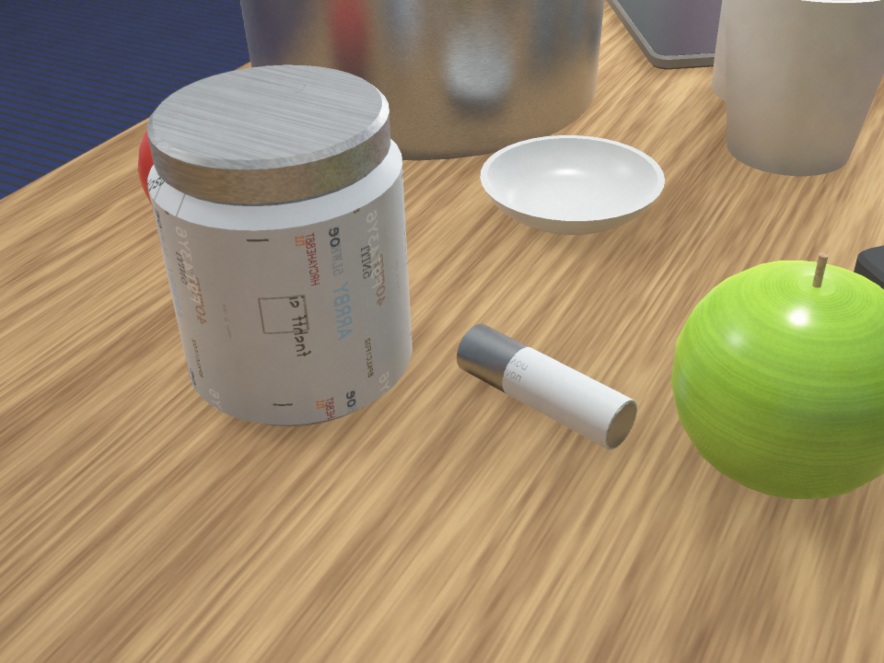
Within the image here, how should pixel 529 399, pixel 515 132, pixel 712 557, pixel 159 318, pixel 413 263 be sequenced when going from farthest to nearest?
pixel 515 132
pixel 413 263
pixel 159 318
pixel 529 399
pixel 712 557

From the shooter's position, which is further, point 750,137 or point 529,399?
point 750,137

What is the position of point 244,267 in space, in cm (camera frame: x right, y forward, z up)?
(-5.9, 30.6, 1.9)

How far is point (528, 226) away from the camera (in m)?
0.440

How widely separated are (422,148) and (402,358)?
0.179 metres

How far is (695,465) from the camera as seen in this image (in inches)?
12.98

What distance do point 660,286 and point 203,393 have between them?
0.186 meters

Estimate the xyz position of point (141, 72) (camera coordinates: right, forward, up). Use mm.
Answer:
(-685, 2328, 591)

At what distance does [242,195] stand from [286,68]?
0.071 m

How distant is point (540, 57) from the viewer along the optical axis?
0.497m

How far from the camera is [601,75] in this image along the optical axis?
59.2 centimetres

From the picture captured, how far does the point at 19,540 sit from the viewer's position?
0.311 meters

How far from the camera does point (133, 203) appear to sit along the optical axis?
0.482 metres

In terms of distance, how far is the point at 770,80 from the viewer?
0.460 m

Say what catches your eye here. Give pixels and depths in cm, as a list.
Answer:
- battery [547, 386]: 34.0 cm
- bowl [572, 183]: 47.8 cm

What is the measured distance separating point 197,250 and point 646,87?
1.141 feet

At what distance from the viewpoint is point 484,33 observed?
1.558 feet

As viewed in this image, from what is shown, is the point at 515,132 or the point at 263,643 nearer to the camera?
the point at 263,643
